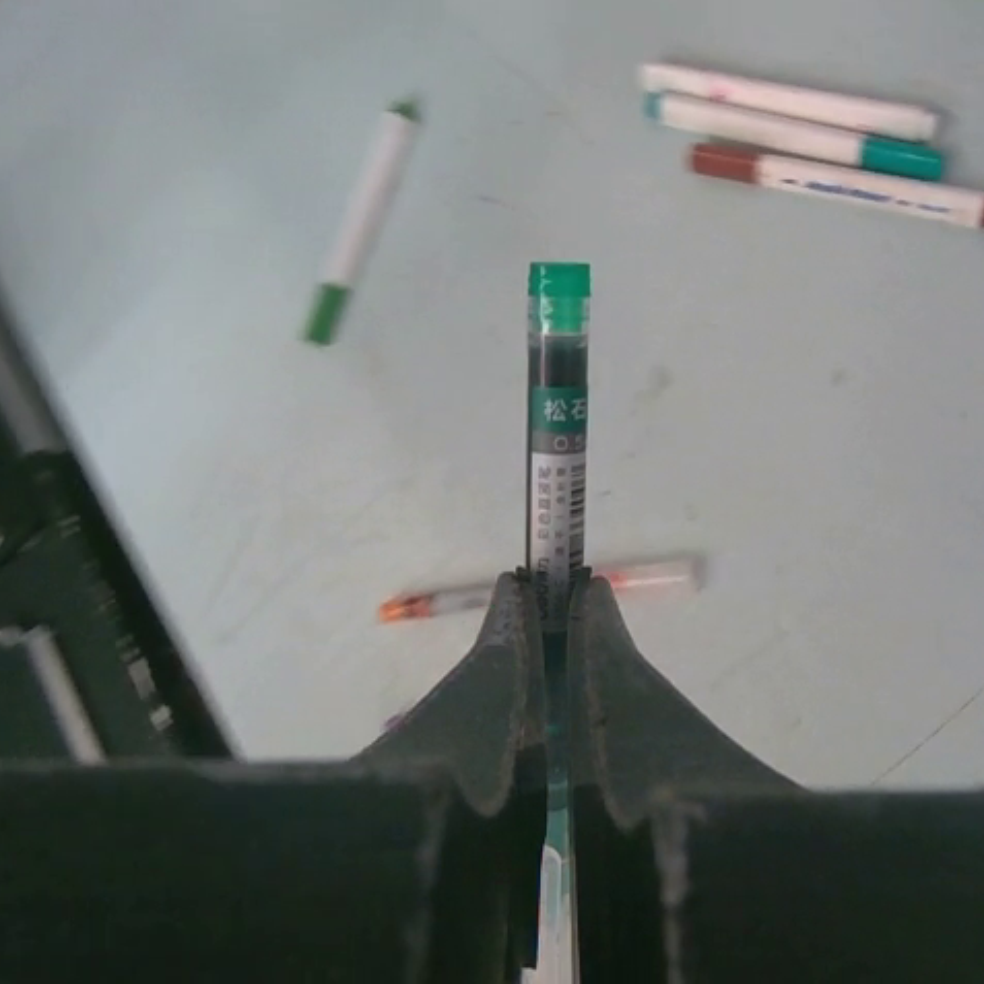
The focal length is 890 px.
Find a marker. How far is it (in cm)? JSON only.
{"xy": [382, 170], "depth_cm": 42.5}
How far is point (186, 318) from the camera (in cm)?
46.8
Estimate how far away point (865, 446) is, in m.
0.335
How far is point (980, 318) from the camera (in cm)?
32.4
